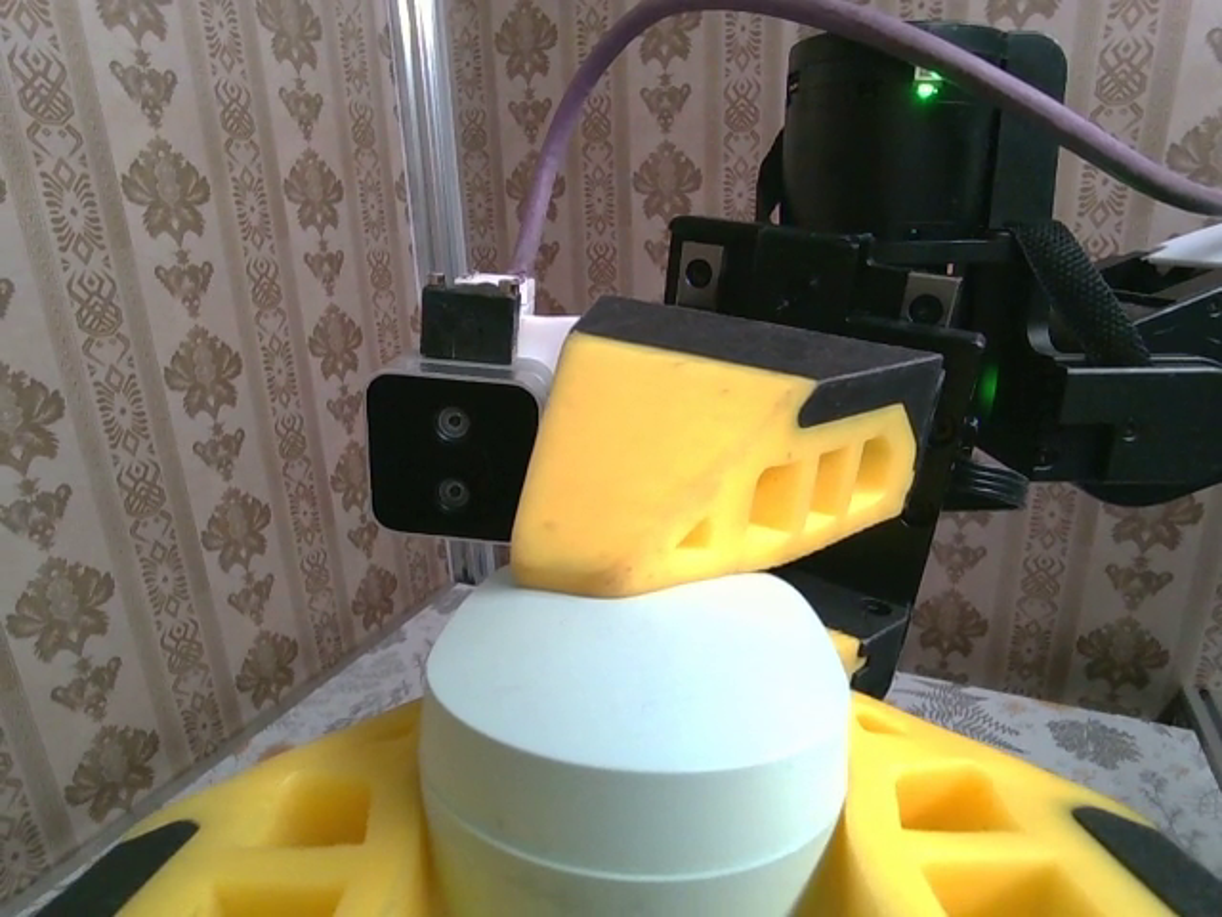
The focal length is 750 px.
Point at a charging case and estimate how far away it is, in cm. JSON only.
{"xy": [634, 755], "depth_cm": 5.7}
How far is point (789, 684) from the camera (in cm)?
6.7
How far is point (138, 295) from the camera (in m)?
0.534
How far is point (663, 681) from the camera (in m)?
0.064
